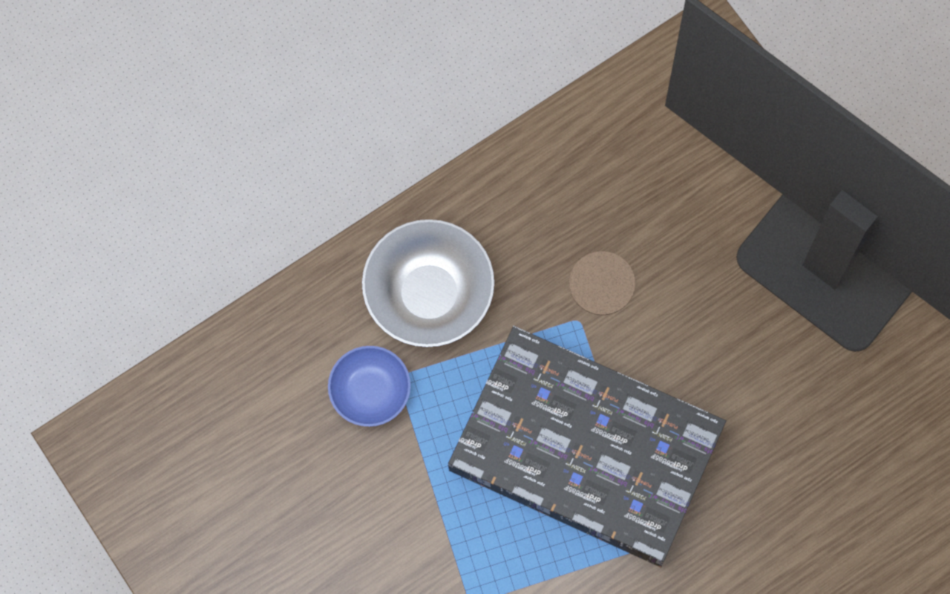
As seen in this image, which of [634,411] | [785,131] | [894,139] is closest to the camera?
[785,131]

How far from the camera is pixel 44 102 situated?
4.028 m

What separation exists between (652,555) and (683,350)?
0.966ft

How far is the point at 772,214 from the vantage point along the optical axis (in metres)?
3.027

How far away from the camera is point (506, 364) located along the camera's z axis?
293.0 cm

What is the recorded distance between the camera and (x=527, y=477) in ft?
9.480

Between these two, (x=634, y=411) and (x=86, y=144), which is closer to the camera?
(x=634, y=411)

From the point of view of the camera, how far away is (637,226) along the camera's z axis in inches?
119.52

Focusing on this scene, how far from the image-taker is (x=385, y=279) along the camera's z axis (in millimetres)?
3006

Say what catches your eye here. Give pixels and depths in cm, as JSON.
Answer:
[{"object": "monitor", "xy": [815, 186], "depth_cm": 281.1}, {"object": "box", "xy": [586, 445], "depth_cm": 289.9}]

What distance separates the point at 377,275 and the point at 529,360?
0.793 feet

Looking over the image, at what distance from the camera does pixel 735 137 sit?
2864 millimetres

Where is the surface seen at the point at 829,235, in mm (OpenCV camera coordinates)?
(453, -79, 2836)

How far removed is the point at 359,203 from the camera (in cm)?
396.8

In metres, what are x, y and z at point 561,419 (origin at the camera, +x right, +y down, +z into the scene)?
(0.113, 0.161, 2.909)

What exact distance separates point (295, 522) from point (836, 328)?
0.769m

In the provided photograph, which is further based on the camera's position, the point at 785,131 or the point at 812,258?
the point at 812,258

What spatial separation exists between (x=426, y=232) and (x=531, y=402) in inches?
11.00
